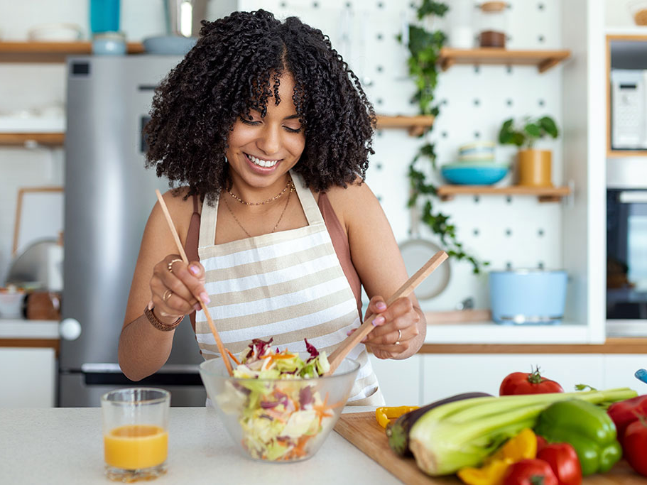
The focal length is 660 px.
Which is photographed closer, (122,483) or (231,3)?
(122,483)

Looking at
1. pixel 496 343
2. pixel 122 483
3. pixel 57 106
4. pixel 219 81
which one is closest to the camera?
pixel 122 483

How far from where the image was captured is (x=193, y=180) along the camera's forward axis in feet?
4.73

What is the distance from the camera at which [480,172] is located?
260cm

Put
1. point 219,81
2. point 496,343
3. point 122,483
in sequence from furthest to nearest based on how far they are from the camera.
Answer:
point 496,343 → point 219,81 → point 122,483

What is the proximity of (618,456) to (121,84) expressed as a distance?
2.15 metres

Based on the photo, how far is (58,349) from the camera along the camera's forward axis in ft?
7.98

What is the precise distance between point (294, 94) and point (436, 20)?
1.80m

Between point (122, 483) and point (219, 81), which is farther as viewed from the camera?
point (219, 81)

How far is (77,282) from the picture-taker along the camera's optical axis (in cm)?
240

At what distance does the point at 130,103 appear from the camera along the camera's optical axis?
243cm

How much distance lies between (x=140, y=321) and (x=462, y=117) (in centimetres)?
195

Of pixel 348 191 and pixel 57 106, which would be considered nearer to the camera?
pixel 348 191

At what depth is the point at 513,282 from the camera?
245 centimetres

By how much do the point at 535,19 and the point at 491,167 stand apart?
2.45 feet

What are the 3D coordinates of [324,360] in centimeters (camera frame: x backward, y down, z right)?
(-91, 16, 0)

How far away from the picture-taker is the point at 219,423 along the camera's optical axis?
3.50 feet

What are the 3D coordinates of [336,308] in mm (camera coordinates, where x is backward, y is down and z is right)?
(-1410, 142, 29)

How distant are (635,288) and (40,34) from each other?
8.44ft

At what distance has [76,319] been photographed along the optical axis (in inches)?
94.1

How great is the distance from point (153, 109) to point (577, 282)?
181 cm

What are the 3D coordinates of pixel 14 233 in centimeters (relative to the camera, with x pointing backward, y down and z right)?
(-294, -4, -138)

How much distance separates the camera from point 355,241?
56.7 inches
